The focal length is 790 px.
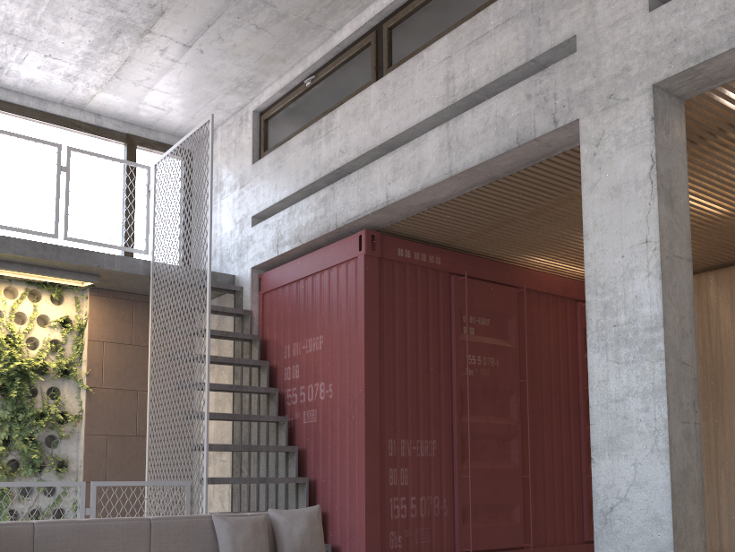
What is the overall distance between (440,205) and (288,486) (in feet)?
9.69

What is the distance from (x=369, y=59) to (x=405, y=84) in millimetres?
833

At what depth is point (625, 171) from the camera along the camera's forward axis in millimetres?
4759

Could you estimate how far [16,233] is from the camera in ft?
27.8

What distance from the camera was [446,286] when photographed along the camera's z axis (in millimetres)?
7556

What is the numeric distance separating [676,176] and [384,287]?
9.79ft

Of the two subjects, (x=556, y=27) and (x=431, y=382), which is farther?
(x=431, y=382)

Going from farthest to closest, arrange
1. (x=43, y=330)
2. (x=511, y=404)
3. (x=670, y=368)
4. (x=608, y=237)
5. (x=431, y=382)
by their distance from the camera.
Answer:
1. (x=43, y=330)
2. (x=511, y=404)
3. (x=431, y=382)
4. (x=608, y=237)
5. (x=670, y=368)

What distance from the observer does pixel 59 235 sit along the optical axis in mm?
8738

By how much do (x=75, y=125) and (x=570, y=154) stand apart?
5.83 m

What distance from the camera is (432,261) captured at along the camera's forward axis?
7481 mm

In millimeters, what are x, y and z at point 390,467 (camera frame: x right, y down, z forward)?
(202, 1662, 6708)

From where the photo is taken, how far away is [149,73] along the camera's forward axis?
27.7 ft

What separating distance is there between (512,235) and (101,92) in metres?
4.67

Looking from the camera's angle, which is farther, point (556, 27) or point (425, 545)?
point (425, 545)

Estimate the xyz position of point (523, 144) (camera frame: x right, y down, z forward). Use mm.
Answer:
(1061, -878, 5511)

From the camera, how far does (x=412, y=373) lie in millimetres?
7079

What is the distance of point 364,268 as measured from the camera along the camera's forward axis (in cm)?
697

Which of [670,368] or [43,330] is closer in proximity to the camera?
[670,368]

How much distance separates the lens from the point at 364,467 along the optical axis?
652 centimetres

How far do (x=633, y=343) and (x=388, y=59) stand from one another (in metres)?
3.67

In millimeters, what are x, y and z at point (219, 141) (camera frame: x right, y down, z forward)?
(-1712, -1537, 9523)

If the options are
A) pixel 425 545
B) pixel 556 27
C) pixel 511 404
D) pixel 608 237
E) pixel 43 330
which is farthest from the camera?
pixel 43 330
